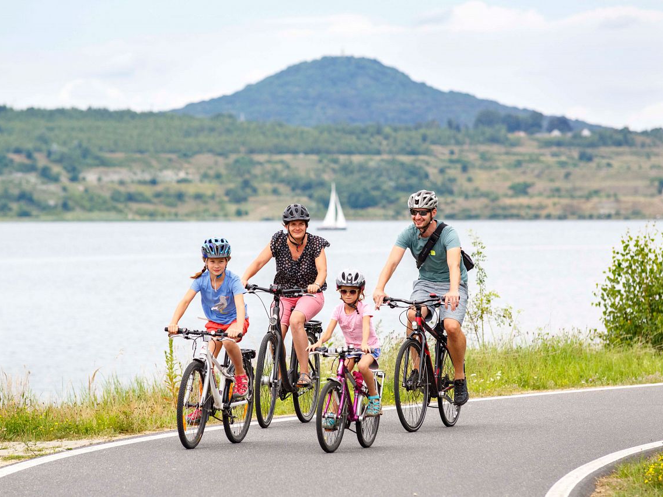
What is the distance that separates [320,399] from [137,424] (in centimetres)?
428

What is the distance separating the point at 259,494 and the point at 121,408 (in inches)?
336

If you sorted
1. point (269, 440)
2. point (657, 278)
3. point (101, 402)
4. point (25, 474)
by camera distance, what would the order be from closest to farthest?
point (25, 474)
point (269, 440)
point (101, 402)
point (657, 278)

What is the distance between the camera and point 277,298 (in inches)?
756

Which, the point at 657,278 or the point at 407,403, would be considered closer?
the point at 407,403

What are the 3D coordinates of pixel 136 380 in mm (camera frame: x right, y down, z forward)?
(-2691, 1822, 27635)

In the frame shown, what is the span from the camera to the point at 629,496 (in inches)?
541

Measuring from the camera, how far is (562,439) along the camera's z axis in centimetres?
1788

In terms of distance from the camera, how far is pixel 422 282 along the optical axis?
1959cm

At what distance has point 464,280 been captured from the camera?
19.7 meters

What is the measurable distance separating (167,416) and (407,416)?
3.39 m

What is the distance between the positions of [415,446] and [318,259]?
2732 mm

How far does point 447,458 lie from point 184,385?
222 centimetres

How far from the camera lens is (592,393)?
23.8 meters

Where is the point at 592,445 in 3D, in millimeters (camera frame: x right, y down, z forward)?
(2266, 1709, 17383)

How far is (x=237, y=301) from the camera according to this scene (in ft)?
57.0

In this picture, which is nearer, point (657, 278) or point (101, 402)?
point (101, 402)

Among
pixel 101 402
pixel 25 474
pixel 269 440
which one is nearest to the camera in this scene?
pixel 25 474

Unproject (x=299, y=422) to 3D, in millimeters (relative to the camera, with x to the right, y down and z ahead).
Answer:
(-320, 1754, 20173)

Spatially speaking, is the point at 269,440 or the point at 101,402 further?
the point at 101,402

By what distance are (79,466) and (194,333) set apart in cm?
152

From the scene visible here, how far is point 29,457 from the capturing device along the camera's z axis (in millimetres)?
16993

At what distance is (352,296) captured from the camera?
17.6m
